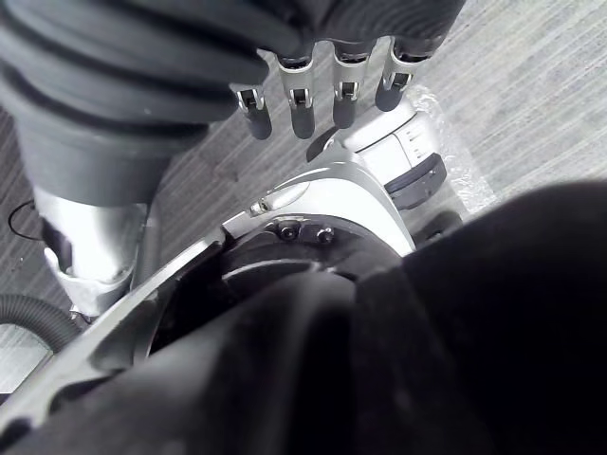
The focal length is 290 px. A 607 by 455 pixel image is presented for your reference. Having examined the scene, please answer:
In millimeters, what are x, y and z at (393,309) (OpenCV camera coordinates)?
(21, 15, 62)

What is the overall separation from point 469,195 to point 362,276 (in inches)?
26.06

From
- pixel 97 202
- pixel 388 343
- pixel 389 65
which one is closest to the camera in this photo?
pixel 388 343

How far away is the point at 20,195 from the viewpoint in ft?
2.730

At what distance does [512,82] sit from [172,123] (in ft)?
2.356

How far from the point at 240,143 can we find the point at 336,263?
0.662 m

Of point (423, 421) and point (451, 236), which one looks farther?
point (451, 236)

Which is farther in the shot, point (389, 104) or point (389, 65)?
point (389, 104)

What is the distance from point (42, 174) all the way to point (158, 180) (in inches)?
1.12

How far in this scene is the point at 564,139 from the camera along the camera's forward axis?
22.08 inches

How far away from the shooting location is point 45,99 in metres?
0.054

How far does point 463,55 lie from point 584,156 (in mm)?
315

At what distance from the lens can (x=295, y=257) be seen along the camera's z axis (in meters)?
0.078

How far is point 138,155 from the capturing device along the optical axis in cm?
6.9

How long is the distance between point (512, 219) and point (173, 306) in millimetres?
75

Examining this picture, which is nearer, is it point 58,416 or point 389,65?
point 58,416

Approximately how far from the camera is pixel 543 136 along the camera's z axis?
56.7 centimetres

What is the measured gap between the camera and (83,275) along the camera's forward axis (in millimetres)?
113

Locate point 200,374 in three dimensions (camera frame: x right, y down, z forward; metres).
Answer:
(-0.016, 0.022, 0.047)

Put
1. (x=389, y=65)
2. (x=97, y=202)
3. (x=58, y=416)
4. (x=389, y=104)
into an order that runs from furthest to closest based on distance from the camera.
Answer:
(x=389, y=104) → (x=389, y=65) → (x=97, y=202) → (x=58, y=416)

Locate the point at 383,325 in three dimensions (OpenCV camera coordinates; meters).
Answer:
(0.018, 0.018, 0.061)

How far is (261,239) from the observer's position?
8.3cm

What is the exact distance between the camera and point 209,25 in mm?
53
